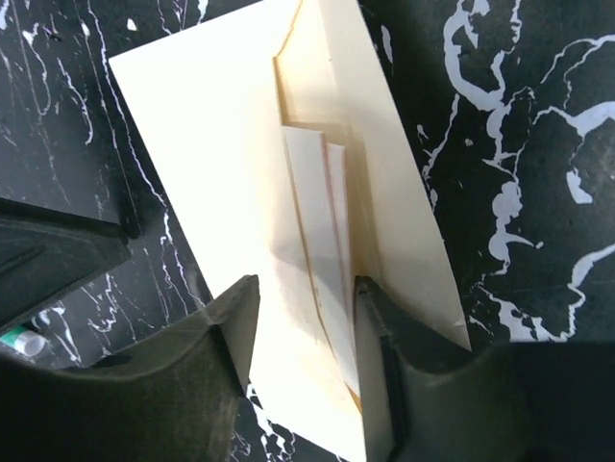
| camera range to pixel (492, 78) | 11.3 cm |
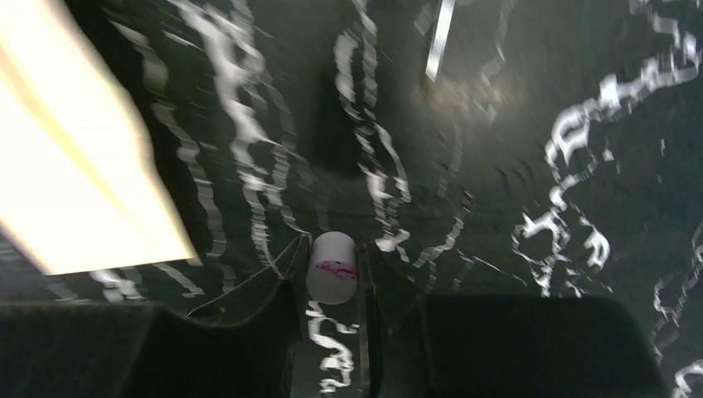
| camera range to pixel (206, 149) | 18.5 cm |
